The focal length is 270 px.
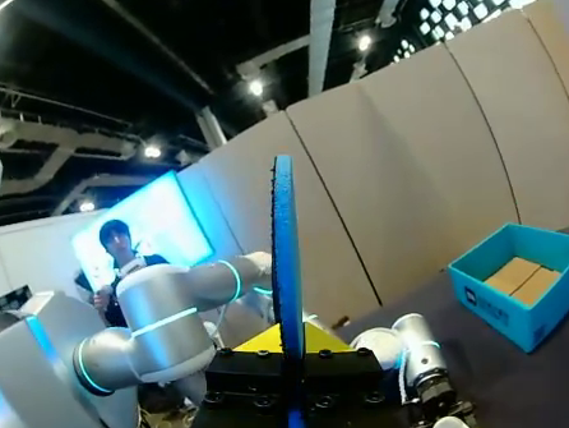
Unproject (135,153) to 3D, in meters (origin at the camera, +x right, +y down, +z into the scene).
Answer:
(-3.188, -1.304, 5.035)

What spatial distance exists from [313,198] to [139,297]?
1671 mm

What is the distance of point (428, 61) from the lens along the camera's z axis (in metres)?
1.628

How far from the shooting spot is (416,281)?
1945 mm

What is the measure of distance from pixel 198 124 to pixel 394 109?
479.3 cm

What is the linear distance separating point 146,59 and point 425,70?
3975 millimetres

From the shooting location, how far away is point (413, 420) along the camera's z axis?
0.375 meters

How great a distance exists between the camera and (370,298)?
1986 mm

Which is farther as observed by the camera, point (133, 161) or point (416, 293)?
point (133, 161)

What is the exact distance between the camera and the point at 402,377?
1.511ft

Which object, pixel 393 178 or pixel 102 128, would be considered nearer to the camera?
pixel 393 178

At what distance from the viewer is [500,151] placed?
5.146 ft

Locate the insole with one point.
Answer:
(286, 281)

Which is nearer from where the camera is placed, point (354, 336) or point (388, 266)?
point (354, 336)

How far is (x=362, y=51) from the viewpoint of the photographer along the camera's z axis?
4.605 m

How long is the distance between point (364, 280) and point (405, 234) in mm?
480

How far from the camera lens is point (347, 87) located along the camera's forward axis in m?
1.871

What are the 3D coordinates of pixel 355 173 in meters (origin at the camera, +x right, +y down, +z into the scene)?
(0.516, -0.302, 1.906)
